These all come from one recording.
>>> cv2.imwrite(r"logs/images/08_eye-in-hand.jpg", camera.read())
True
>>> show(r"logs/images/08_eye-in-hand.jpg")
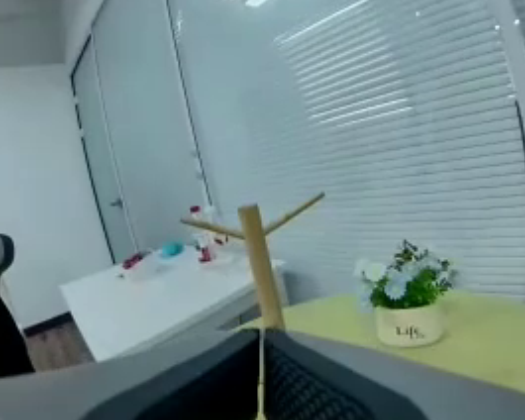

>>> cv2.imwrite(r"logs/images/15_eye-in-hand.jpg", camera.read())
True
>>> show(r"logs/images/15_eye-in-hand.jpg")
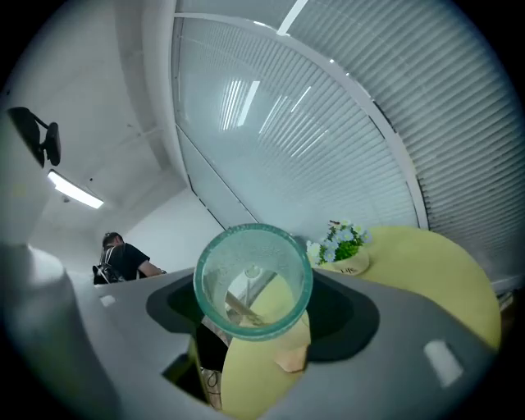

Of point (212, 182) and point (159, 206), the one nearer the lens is point (212, 182).
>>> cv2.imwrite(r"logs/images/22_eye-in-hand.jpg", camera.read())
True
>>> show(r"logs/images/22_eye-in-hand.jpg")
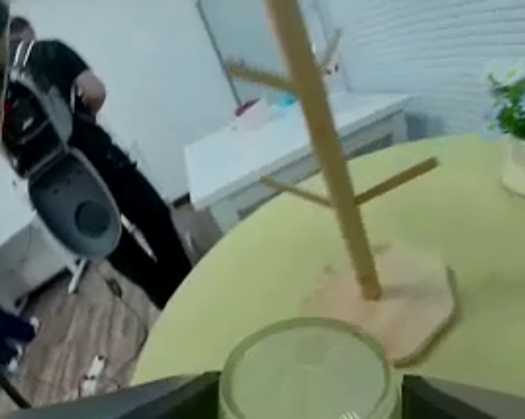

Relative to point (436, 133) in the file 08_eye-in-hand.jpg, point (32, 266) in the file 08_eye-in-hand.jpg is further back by 1.87 m.
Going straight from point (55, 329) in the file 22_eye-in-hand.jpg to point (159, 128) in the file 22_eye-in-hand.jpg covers 2.12 m.
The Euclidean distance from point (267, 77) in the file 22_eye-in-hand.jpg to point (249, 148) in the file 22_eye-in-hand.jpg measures 0.68 m.
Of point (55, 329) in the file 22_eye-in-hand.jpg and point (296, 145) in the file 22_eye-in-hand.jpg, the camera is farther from point (55, 329) in the file 22_eye-in-hand.jpg.
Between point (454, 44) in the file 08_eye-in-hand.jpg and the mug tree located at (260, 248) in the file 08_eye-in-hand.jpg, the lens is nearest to the mug tree located at (260, 248) in the file 08_eye-in-hand.jpg.
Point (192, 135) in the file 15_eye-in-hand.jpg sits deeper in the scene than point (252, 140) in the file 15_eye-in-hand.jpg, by 0.41 m.
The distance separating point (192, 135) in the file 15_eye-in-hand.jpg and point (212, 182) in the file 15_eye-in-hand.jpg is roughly 0.57 m.
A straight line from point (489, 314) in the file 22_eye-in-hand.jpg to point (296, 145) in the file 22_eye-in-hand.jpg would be 0.55 m long.
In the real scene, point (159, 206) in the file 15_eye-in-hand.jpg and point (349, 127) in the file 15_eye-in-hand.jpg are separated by 3.63 m, point to point.
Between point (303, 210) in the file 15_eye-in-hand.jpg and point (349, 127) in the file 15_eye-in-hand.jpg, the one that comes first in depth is point (349, 127) in the file 15_eye-in-hand.jpg.
